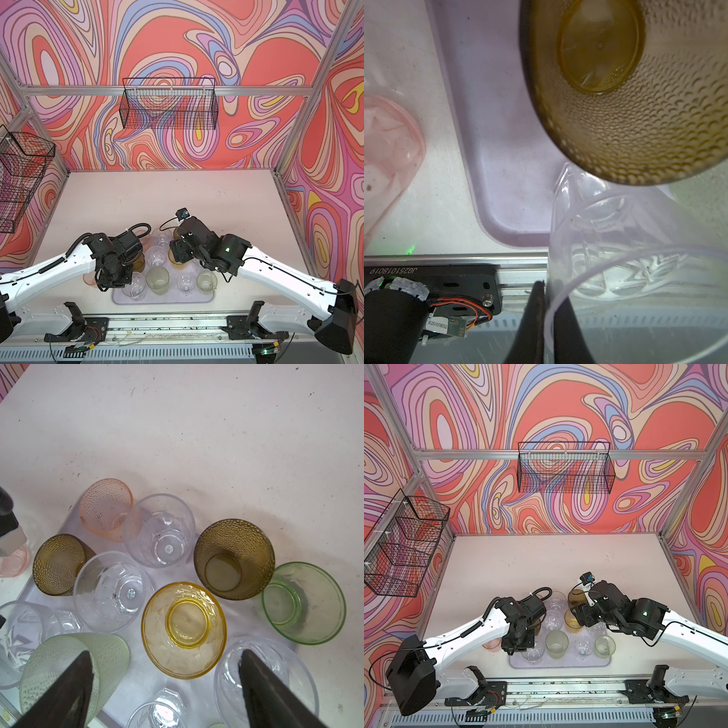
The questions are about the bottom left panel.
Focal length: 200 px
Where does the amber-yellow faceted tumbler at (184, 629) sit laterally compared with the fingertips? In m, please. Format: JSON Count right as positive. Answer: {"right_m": 0.033}
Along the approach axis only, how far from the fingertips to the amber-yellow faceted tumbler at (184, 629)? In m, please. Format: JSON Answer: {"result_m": 0.138}
